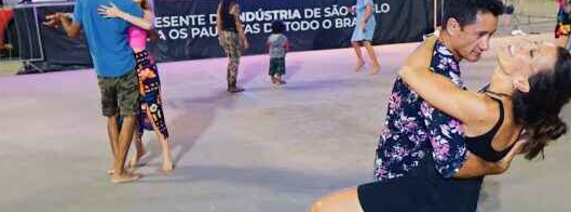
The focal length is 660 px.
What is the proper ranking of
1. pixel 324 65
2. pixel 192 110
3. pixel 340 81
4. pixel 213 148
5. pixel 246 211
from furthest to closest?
pixel 324 65 → pixel 340 81 → pixel 192 110 → pixel 213 148 → pixel 246 211

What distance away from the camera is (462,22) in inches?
92.6

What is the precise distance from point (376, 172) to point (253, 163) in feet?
9.24

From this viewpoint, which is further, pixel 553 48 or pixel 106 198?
pixel 106 198

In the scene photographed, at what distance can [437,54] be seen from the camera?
7.62ft

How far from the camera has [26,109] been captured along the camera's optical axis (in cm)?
794

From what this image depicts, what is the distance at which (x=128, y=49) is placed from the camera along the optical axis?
4.87m

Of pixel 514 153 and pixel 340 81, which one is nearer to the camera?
pixel 514 153

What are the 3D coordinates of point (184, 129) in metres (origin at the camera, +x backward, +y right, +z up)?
(-6.61, -1.01, -0.23)

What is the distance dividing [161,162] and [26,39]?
6617mm

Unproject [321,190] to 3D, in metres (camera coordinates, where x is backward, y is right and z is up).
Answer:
(-4.62, 0.25, -0.60)

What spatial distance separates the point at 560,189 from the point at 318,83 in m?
4.70

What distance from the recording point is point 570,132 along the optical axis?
577 cm

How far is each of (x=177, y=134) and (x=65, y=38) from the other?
18.3ft

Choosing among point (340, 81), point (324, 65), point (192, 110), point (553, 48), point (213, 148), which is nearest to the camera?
point (553, 48)

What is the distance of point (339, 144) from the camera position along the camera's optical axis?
577cm

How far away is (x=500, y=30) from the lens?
14170 mm

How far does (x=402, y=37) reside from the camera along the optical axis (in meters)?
12.8

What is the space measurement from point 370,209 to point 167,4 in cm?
975

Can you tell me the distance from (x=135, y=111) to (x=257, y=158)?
3.62ft

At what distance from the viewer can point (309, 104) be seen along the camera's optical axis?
745 centimetres

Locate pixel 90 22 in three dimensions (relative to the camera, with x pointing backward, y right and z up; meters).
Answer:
(-4.74, -1.38, 0.59)

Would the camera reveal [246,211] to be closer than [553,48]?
No
